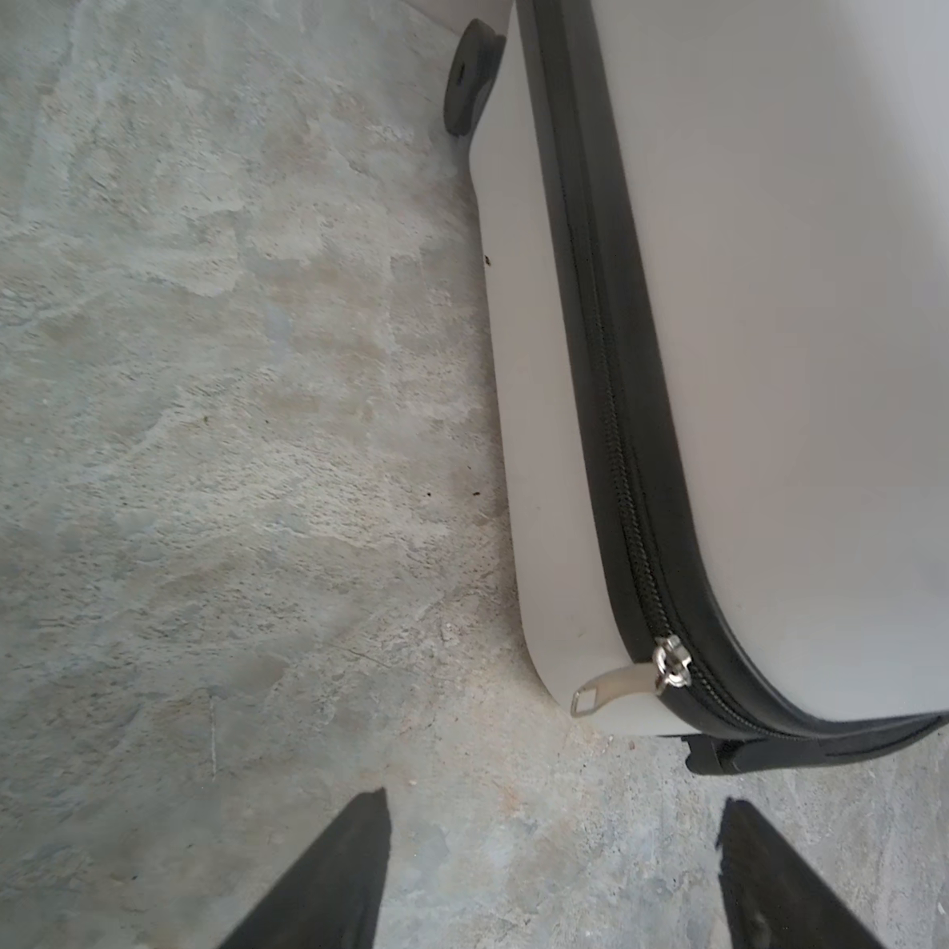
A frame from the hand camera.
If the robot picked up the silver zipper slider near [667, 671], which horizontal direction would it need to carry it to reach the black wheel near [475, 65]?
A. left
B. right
A.
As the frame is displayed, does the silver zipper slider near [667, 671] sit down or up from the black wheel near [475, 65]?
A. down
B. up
A.
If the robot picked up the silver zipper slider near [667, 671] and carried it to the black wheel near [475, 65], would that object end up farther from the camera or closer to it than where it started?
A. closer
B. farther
B.
